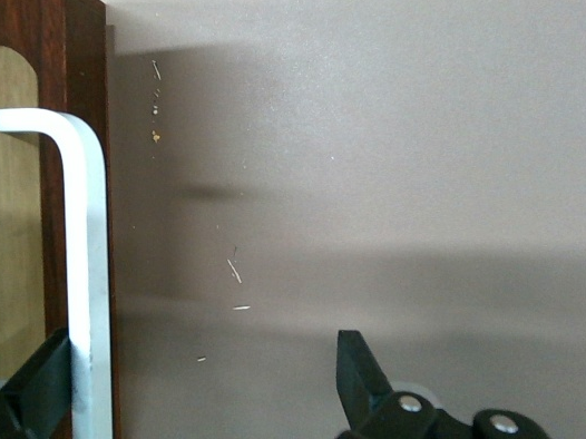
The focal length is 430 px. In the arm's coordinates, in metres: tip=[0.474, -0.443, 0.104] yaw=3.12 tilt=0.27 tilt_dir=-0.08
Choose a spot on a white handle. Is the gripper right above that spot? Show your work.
White handle: pixel (86, 272)
Spot straight below the gripper: (270, 262)
Gap right in the picture ≈ -0.027 m
Gap up in the picture ≈ 0.035 m (measured in the arm's xy plane; from this camera angle, the point appears below the landing spot)
Picture right, in the arm's axes = (cos(yaw), sin(yaw)) = (cos(3.12), sin(3.12)) = (-1.000, 0.022)
Picture up, in the arm's axes = (-sin(yaw), cos(yaw)) = (-0.022, -1.000)
Move = gap right * picture right + gap up * picture up = -0.027 * (-1.000, 0.022) + 0.035 * (-0.022, -1.000) = (0.026, -0.036) m
Goal = tip + move = (0.474, -0.443) + (0.026, -0.036) = (0.500, -0.479) m
Length of the move = sqrt(0.026^2 + (-0.036)^2) = 0.044 m
Lined up (within 0.02 m)? 0.044 >= 0.02, so no
